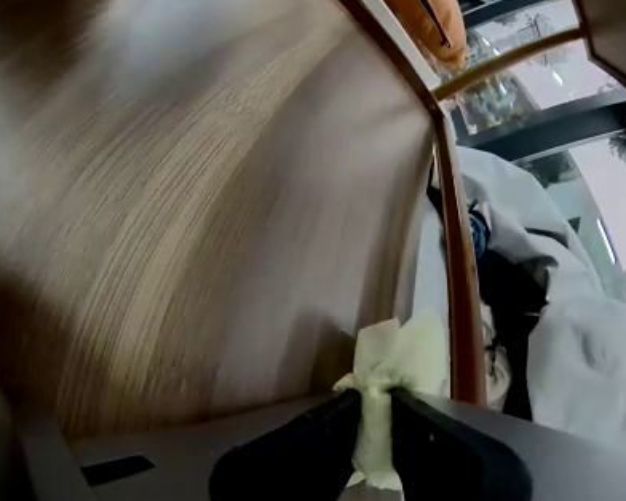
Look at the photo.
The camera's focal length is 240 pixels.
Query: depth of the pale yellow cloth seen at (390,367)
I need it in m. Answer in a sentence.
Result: The pale yellow cloth seen at (390,367) has a depth from the camera of 0.098 m.
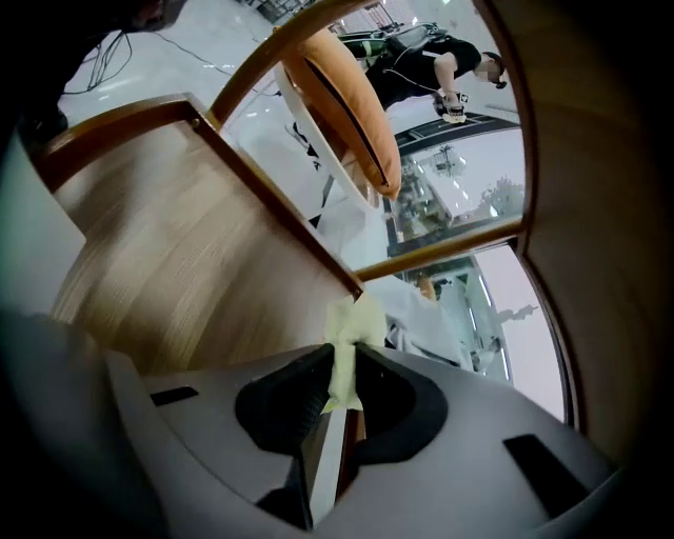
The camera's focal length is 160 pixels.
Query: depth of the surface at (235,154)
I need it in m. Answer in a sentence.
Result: The surface at (235,154) has a depth from the camera of 0.089 m.
